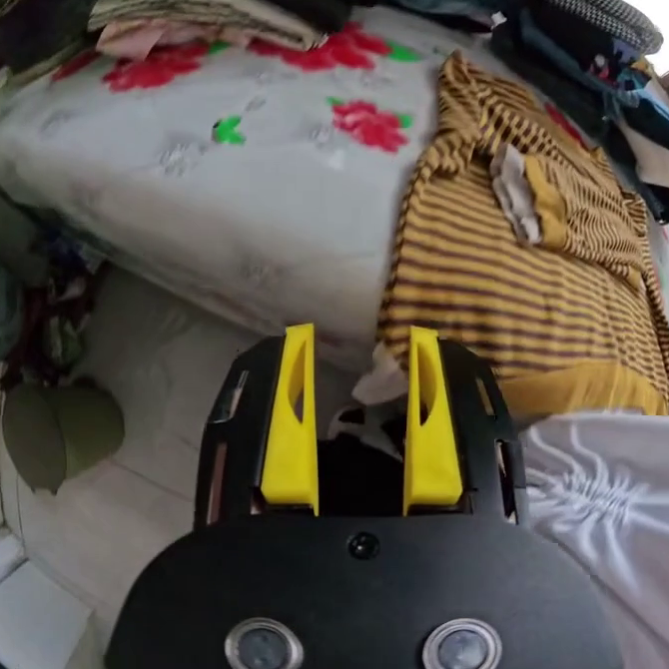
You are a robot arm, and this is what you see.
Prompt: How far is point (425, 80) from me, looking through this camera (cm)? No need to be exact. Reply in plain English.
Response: I'd estimate 26 cm.

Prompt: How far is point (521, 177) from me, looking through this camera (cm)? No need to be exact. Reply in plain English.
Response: I'd estimate 23 cm.

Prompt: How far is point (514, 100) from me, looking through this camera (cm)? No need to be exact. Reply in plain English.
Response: I'd estimate 28 cm.

